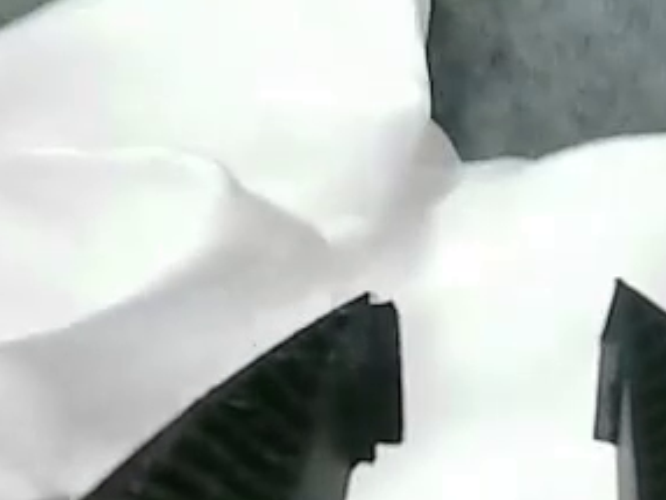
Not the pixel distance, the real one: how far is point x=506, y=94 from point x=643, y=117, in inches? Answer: 1.2 inches.
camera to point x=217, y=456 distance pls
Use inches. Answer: 4.2 inches.
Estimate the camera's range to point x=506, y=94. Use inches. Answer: 8.7 inches.
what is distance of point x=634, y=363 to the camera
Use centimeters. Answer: 11.7 centimeters.
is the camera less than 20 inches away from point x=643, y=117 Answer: Yep.
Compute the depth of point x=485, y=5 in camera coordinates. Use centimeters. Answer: 22.3 centimeters.
